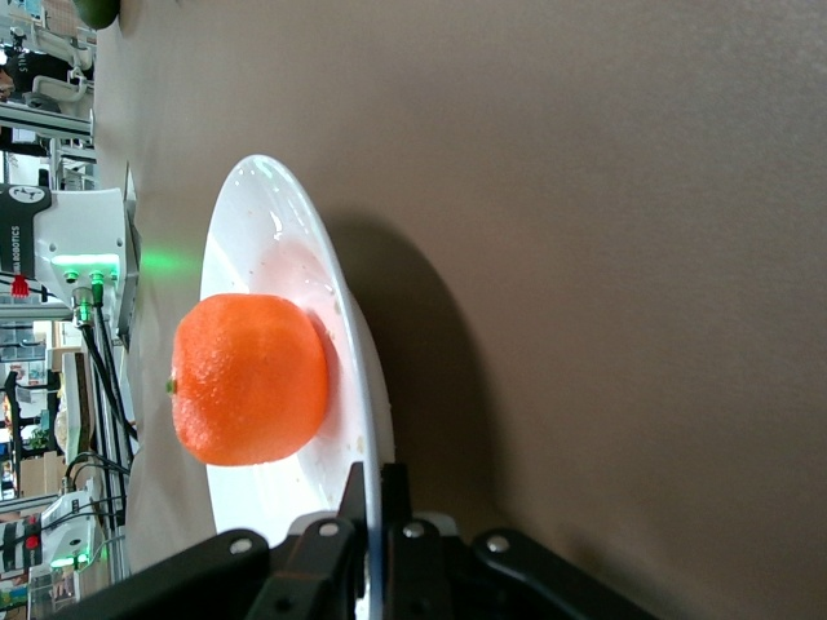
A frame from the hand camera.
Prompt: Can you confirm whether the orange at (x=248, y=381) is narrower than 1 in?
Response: Nope.

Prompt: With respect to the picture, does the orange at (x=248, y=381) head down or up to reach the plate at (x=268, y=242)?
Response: Up.

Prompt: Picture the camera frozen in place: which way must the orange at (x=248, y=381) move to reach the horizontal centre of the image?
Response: Right.

